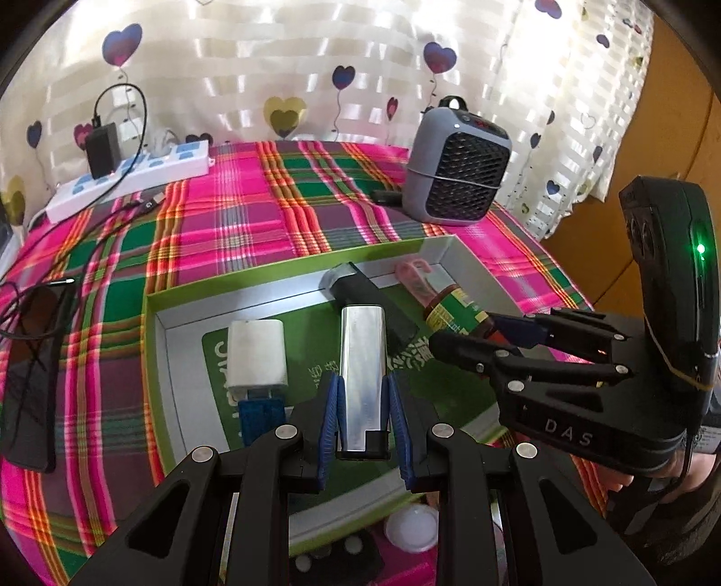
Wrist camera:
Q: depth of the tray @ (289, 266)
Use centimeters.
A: 16.7 cm
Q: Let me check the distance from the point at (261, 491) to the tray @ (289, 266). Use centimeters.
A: 13.5 cm
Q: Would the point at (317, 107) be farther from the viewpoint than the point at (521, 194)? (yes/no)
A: no
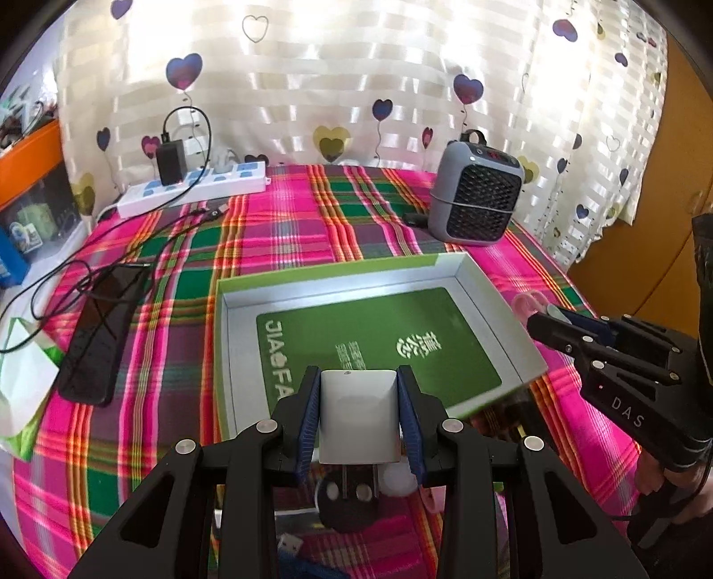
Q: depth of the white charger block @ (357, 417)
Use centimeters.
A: 9.9 cm
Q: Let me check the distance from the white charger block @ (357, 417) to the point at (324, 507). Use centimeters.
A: 6.7 cm
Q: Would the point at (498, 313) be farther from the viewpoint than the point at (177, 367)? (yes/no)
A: yes
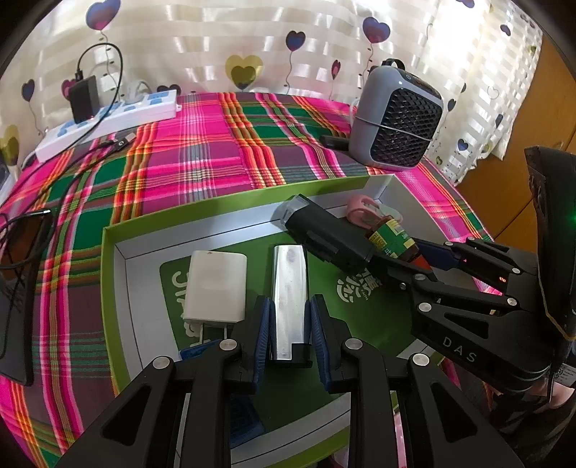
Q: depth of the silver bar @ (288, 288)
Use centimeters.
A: 12.8 cm
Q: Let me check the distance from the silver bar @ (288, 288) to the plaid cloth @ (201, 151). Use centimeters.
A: 16.9 cm
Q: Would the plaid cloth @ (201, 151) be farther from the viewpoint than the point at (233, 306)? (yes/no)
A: yes
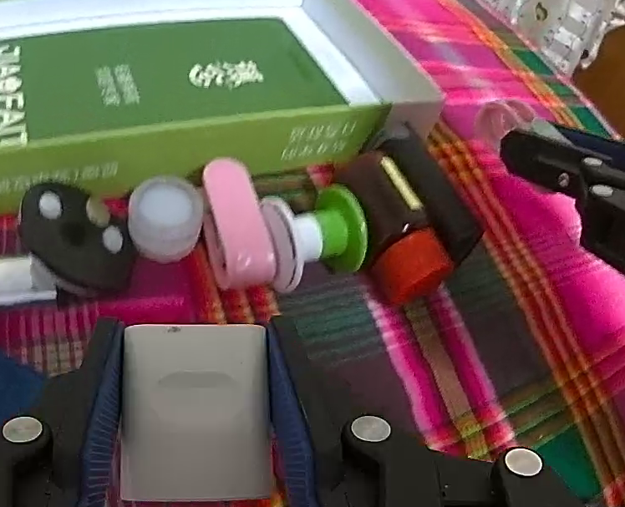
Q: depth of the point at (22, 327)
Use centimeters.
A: 15.1 cm
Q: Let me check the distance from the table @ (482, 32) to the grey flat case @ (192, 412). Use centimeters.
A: 40.7 cm
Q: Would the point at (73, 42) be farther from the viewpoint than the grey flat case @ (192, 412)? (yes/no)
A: yes
